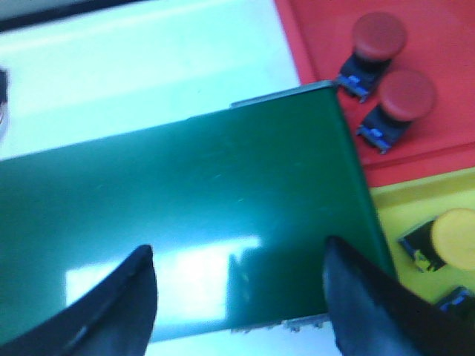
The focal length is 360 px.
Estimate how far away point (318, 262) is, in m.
0.235
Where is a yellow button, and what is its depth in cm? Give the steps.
Pixel: (453, 233)
Edges: (453, 209), (453, 265)
Apparent span = 265 - 209 = 56 px
Actual span ≈ 3.4 cm
Distance = focal length * actual span / apparent span = 360 * 3.4 / 56 = 21.9 cm
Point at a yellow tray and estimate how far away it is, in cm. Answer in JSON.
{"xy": [406, 204], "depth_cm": 30.4}
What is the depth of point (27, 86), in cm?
37.0
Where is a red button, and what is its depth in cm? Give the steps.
Pixel: (380, 36)
Edges: (353, 36), (406, 36)
Apparent span = 406 - 353 = 53 px
Actual span ≈ 3.6 cm
Distance = focal length * actual span / apparent span = 360 * 3.6 / 53 = 24.5 cm
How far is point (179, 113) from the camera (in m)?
0.348
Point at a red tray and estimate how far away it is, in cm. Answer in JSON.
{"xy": [438, 144], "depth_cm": 31.1}
